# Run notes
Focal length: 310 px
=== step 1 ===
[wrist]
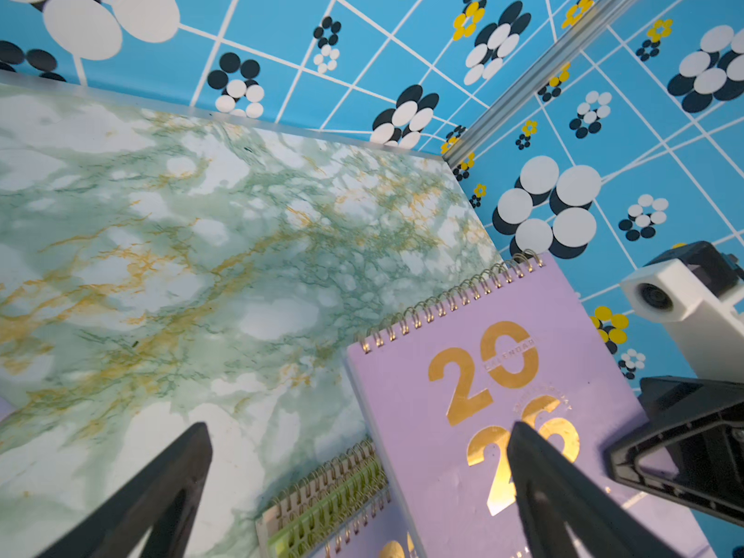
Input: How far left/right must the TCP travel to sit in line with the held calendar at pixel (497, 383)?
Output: Right by 9 centimetres.
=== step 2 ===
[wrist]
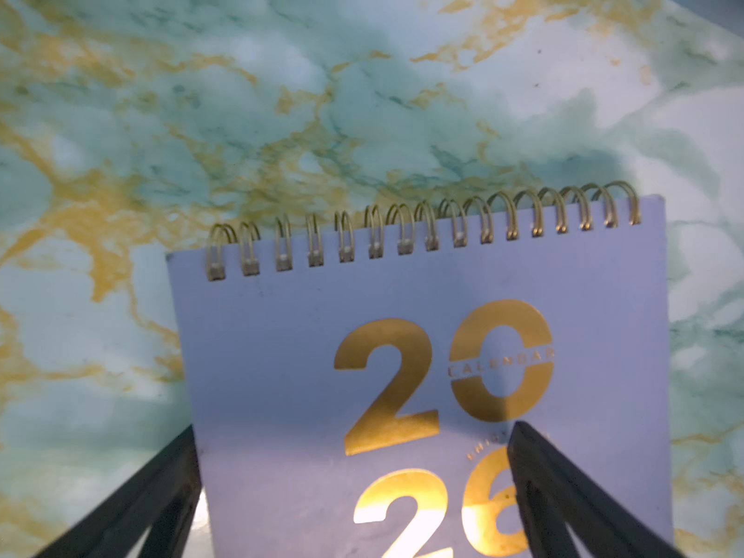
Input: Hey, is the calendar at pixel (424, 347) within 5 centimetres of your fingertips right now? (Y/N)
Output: Y.
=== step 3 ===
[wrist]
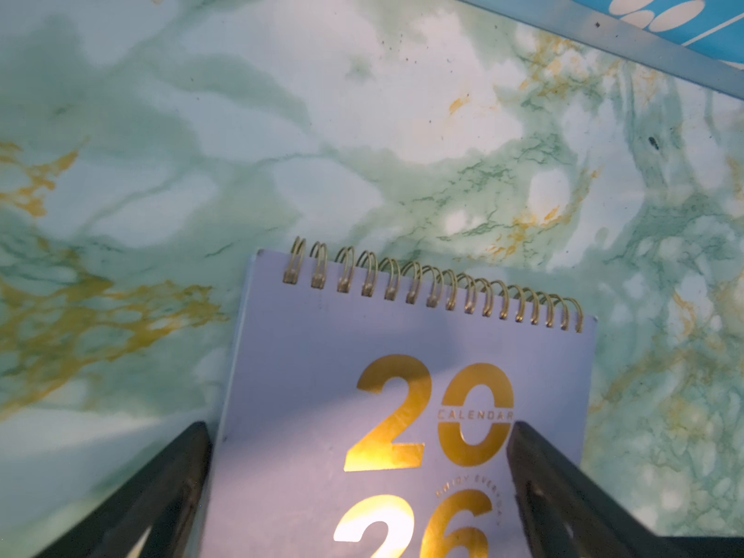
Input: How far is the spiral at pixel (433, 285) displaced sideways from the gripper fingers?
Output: Right by 3 centimetres.
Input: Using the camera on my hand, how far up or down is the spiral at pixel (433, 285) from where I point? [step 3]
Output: Up by 3 centimetres.
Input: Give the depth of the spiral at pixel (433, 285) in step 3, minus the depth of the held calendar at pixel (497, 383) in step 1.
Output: -7 centimetres.
